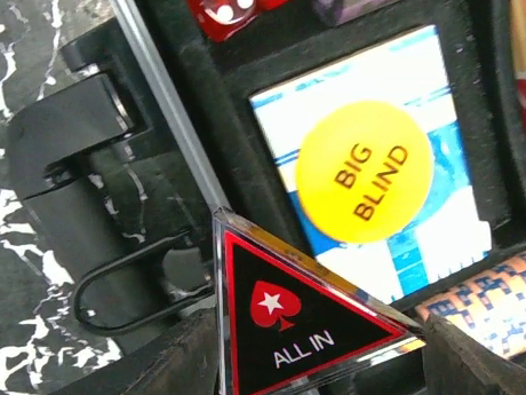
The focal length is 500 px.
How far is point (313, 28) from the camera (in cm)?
16.0
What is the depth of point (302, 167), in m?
0.162
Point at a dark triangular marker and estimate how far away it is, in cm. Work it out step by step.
Position in the image: (307, 330)
Opposite edges: (220, 314), (389, 307)
Apparent span = sqrt((389 - 220)**2 + (314 - 307)**2) = 169 px
Physical span ~ 5.0 cm
Distance = focal length * physical span / apparent span = 500 * 5.0 / 169 = 14.8 cm
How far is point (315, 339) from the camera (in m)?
0.146
